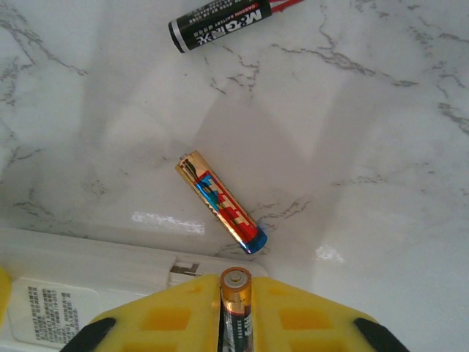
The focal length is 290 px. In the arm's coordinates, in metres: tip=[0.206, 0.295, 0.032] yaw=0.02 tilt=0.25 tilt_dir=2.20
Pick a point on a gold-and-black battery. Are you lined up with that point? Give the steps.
Gold-and-black battery: pixel (235, 301)
Spot straight below the gripper: (236, 289)
Gap right in the picture ≈ 0.001 m
Gap up in the picture ≈ 0.001 m
Picture right, in the arm's axes = (cos(yaw), sin(yaw)) = (cos(0.02), sin(0.02)) = (1.000, 0.020)
Picture up, in the arm's axes = (-sin(yaw), cos(yaw)) = (-0.020, 1.000)
Move = gap right × picture right + gap up × picture up = 0.001 × (1.000, 0.020) + 0.001 × (-0.020, 1.000) = (0.001, 0.001) m
Goal = tip + move = (0.206, 0.295) + (0.001, 0.001) = (0.207, 0.296) m
Length of the move = √(0.001² + 0.001²) = 0.001 m
Lined up (within 0.02 m)? 0.001 < 0.02, so yes
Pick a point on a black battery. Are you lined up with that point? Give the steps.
Black battery: pixel (220, 22)
Spot straight below the gripper: (236, 289)
Gap right in the picture ≈ -0.007 m
Gap up in the picture ≈ 0.082 m
Picture right, in the arm's axes = (cos(yaw), sin(yaw)) = (cos(0.02), sin(0.02)) = (1.000, 0.020)
Picture up, in the arm's axes = (-sin(yaw), cos(yaw)) = (-0.020, 1.000)
Move = gap right × picture right + gap up × picture up = -0.007 × (1.000, 0.020) + 0.082 × (-0.020, 1.000) = (-0.009, 0.082) m
Goal = tip + move = (0.206, 0.295) + (-0.009, 0.082) = (0.197, 0.377) m
Length of the move = √((-0.009)² + 0.082²) = 0.082 m
Lined up (within 0.02 m)? 0.082 ≥ 0.02, so no
